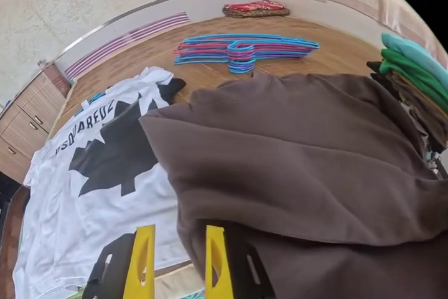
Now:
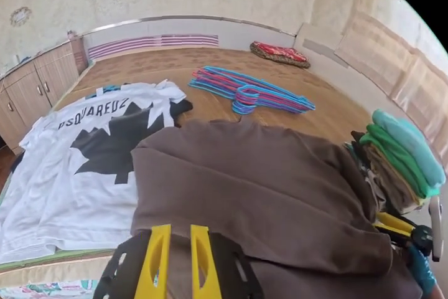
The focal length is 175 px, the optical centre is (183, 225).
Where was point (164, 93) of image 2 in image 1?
[149, 79]
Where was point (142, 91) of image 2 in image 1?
[126, 87]
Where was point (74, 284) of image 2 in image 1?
out of view
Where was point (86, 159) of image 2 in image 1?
[86, 178]
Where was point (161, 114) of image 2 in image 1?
[152, 101]
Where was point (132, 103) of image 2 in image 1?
[119, 102]
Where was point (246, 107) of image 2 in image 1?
[245, 64]
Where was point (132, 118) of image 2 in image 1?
[123, 117]
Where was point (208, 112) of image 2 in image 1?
[205, 82]
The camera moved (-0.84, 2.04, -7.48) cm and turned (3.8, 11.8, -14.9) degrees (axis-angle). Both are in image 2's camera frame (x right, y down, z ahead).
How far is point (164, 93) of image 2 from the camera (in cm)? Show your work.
Match in image 1: (149, 79)
Lens distortion: too large to triangulate
Depth by eye ~ 47.9 cm
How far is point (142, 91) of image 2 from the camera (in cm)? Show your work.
Match in image 1: (126, 87)
Lens distortion: too large to triangulate
Depth by eye ~ 52.8 cm
